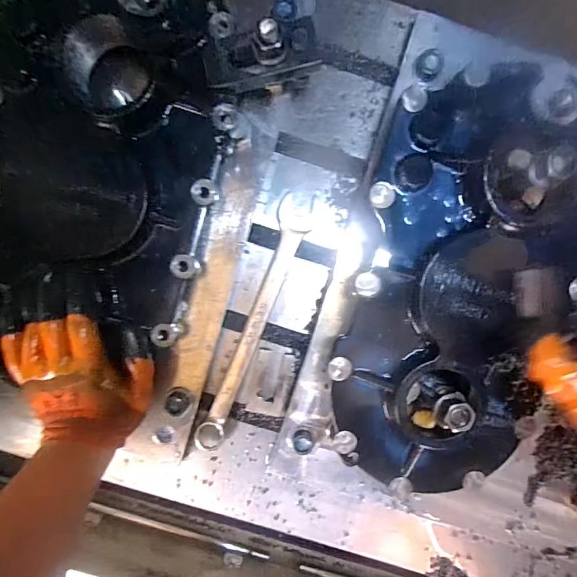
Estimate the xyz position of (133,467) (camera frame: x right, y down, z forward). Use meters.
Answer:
(-0.185, 0.215, 0.465)

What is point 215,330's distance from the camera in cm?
44.1

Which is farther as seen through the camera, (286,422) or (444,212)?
(286,422)

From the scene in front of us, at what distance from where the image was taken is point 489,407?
15.27 inches

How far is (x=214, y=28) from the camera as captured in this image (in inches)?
15.86

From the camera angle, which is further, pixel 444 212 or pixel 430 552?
pixel 430 552

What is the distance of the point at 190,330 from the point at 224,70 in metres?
0.251

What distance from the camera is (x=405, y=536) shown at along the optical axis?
1.539ft

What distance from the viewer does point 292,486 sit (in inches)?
18.23

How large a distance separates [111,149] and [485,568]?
614 mm

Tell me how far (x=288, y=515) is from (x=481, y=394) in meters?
0.265

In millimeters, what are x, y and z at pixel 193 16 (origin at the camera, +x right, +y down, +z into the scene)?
(-84, -236, 396)

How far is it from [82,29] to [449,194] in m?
0.349

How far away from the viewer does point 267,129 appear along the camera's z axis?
0.440 m

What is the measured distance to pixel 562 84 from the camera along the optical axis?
0.387m

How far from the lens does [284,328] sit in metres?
0.468

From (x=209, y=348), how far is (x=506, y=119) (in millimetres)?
355

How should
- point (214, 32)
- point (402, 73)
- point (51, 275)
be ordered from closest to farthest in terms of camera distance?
1. point (51, 275)
2. point (214, 32)
3. point (402, 73)

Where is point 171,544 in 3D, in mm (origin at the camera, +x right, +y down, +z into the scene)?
(-205, 445, 659)

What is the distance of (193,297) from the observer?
0.441 meters

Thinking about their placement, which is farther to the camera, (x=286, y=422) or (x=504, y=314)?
(x=286, y=422)

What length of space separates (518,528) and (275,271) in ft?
1.324

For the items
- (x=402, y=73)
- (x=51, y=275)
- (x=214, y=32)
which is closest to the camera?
(x=51, y=275)
